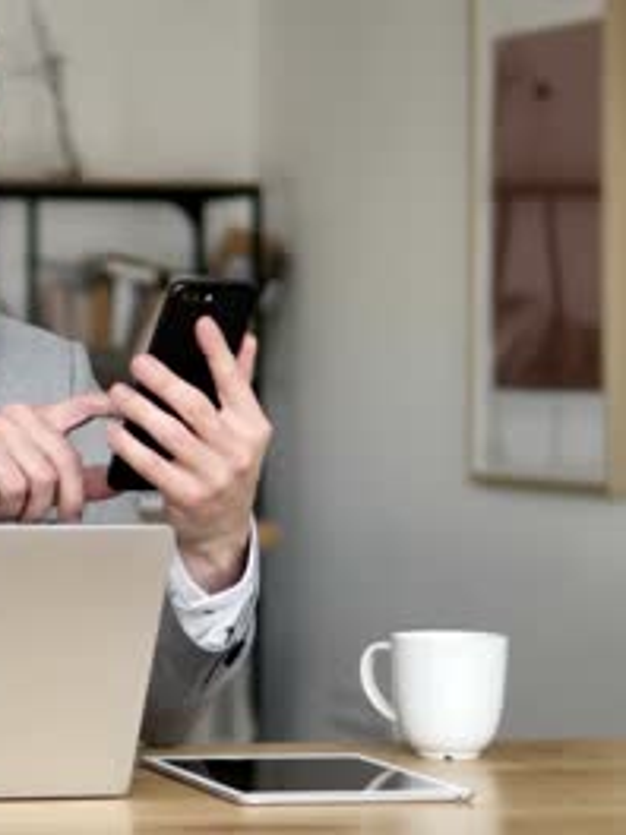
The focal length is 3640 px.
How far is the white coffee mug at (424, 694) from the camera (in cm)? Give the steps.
Opposite edges: (360, 685), (507, 685)
Physical size ≈ 9.9 cm
Size in pixels = 507 - 360 = 147 px
Depth = focal length · physical size / size in pixels = 3640 · 9.9 / 147 = 245.1 cm
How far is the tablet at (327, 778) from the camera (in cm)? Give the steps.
Opposite edges: (142, 757), (471, 796)
Physical size ≈ 21.1 cm
Size in pixels = √((471 - 142)² + (796 - 757)²) = 331 px
Depth = focal length · physical size / size in pixels = 3640 · 21.1 / 331 = 232.0 cm
